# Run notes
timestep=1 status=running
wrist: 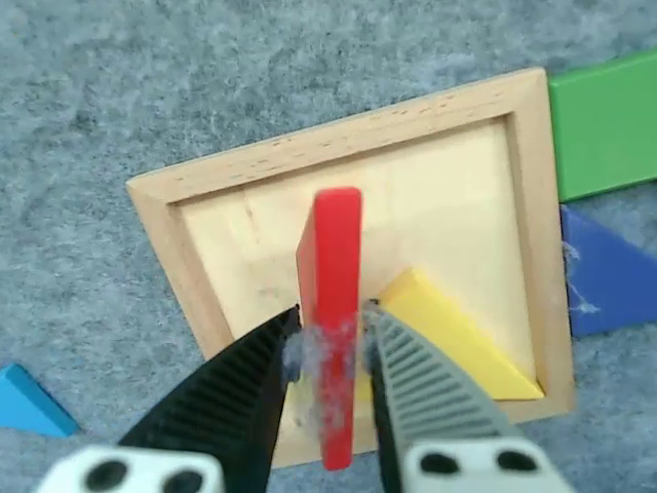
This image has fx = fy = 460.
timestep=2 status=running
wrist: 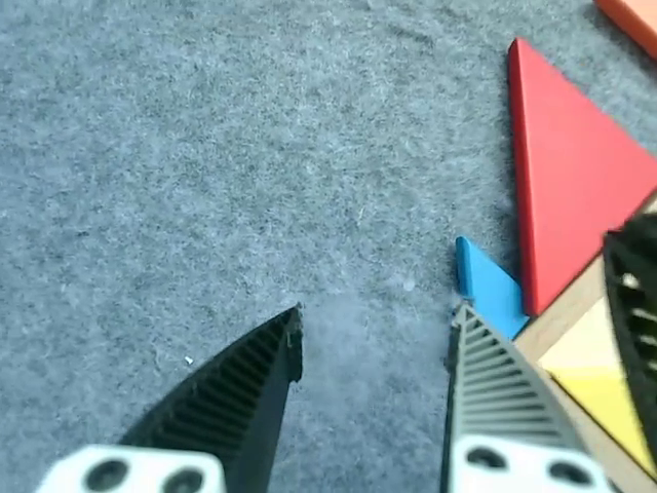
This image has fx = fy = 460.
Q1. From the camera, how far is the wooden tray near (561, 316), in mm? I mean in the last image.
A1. about 151 mm

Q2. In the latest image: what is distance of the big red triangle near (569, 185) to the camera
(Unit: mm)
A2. about 154 mm

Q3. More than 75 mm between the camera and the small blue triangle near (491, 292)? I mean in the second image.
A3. yes

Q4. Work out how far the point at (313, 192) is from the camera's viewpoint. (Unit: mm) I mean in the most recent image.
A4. about 168 mm

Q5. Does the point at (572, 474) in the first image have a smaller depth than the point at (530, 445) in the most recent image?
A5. no

